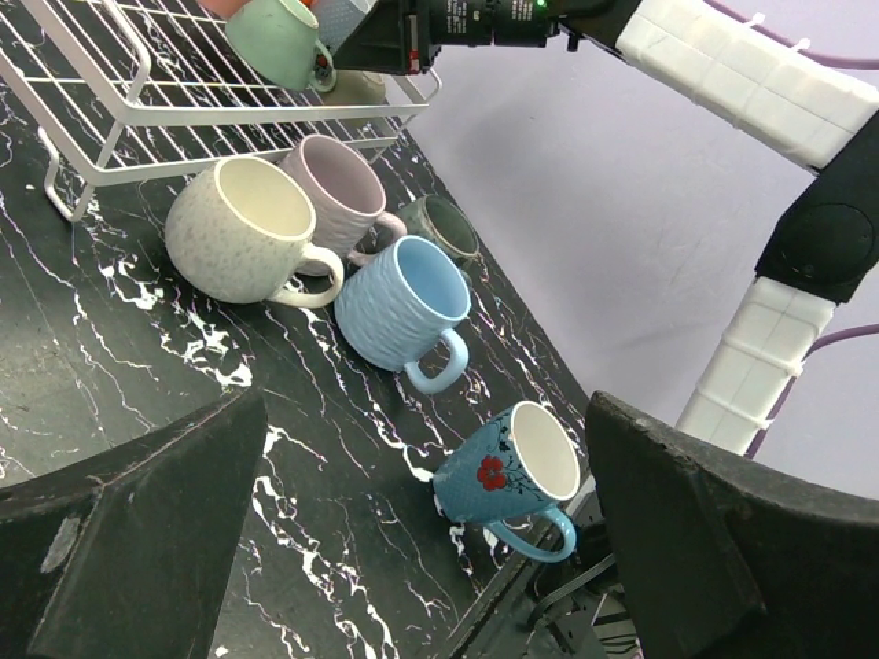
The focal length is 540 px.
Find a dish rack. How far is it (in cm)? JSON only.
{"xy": [135, 88], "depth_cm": 29.6}
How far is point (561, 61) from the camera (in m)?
0.73
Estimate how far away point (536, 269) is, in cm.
79.7
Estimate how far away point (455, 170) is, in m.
0.83
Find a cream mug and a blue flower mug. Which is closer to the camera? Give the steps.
Cream mug: at (239, 227), depth ≈ 34.9 cm
Blue flower mug: at (517, 466), depth ≈ 38.9 cm
Compare the depths: 34.9 < 38.9
Answer: cream mug
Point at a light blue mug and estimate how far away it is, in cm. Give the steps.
Pixel: (404, 302)
Edges: (368, 264), (460, 374)
Size in the image = √((460 - 368)² + (374 - 264)²) = 143 px
Physical size ≈ 12.3 cm
Distance = focal length × physical size / size in the image = 540 × 12.3 / 143 = 46.4 cm
